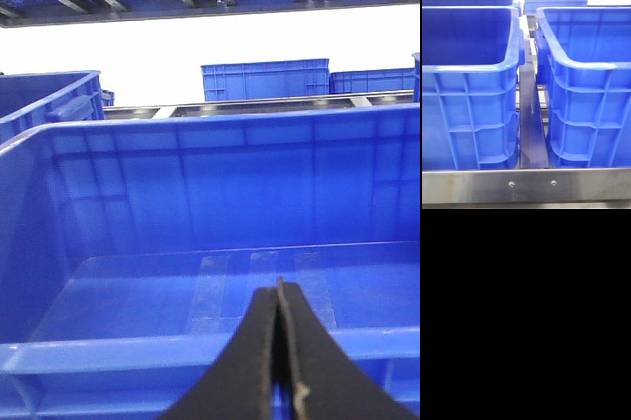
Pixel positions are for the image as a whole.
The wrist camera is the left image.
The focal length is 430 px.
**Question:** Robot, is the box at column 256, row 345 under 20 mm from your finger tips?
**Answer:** no

